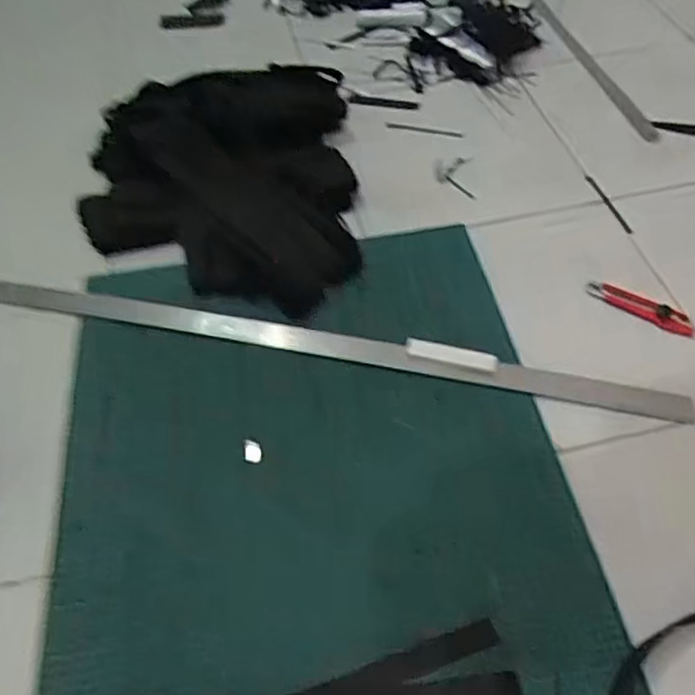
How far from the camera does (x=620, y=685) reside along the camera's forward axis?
1.961ft

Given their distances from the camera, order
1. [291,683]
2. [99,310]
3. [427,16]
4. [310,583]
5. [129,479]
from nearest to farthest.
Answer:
1. [291,683]
2. [310,583]
3. [129,479]
4. [99,310]
5. [427,16]

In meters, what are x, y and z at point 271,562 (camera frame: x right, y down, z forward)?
(-0.087, 0.244, 0.688)

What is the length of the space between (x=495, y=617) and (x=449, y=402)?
261mm

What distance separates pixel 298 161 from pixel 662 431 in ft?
2.137

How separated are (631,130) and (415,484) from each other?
77.8cm

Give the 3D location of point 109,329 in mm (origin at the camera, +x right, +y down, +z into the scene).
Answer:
(-336, -26, 855)

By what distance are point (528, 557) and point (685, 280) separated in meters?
0.568

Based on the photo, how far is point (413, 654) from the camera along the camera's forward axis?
61.5 centimetres

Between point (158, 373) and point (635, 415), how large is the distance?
0.624 metres

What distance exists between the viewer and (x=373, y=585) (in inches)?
26.37

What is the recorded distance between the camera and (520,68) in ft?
3.920

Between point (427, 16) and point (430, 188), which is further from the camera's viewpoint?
point (427, 16)

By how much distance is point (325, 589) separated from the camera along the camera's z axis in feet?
2.194

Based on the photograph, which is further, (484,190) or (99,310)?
(484,190)

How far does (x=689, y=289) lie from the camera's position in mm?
976

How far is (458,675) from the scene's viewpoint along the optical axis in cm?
59.9

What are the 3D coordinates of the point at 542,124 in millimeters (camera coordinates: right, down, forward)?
(358, -410, 1112)

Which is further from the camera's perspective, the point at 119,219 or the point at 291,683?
the point at 119,219

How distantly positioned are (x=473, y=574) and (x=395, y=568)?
0.284 feet

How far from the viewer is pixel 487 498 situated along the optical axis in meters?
0.720

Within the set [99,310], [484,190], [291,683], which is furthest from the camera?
[484,190]

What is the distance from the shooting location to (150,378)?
0.820 meters
